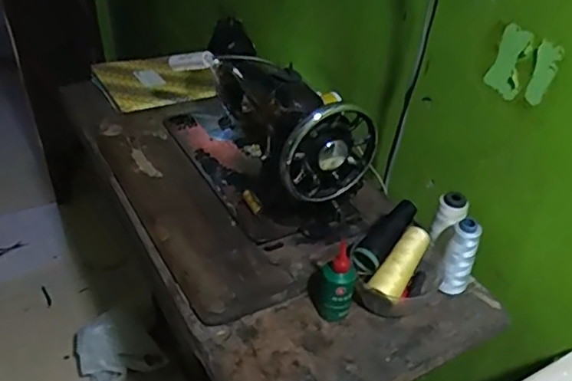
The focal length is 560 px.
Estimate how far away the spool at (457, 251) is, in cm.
74.7
